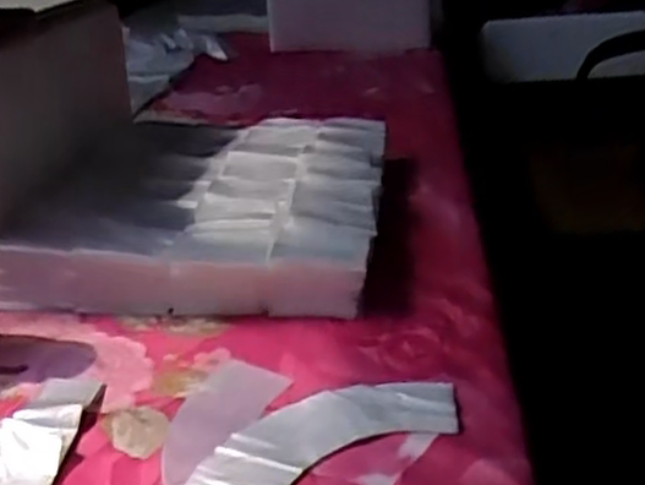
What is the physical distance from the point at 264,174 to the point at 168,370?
0.292 m

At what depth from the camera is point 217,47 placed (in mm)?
1806

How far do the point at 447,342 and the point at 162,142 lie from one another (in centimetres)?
45.6

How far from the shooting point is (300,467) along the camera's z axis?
595mm

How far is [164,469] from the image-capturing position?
0.592 metres

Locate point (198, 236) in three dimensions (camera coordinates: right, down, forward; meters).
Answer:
(-0.114, -0.005, 0.799)

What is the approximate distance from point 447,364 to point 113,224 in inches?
12.73

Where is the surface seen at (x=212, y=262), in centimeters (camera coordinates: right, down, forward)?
(-9.6, 1.7, 76.0)

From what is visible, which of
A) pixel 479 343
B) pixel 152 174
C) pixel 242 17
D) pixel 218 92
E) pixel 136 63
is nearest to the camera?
pixel 479 343

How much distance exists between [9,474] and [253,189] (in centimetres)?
40.0

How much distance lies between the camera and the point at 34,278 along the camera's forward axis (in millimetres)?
783

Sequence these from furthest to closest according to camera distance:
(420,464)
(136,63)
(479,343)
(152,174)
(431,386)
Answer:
(136,63) > (152,174) > (479,343) > (431,386) > (420,464)

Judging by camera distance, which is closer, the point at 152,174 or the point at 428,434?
the point at 428,434

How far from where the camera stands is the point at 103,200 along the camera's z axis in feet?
2.824

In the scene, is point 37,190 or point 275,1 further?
point 275,1

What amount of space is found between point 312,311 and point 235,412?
14.5 cm

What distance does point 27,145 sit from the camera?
0.820 metres

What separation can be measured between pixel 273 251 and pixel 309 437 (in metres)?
0.207

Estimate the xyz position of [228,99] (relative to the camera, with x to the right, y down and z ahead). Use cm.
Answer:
(-15.9, -24.1, 145.7)

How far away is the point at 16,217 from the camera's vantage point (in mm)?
825

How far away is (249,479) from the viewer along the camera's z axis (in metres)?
0.585

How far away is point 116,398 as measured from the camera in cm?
67.6

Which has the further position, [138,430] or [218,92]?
[218,92]
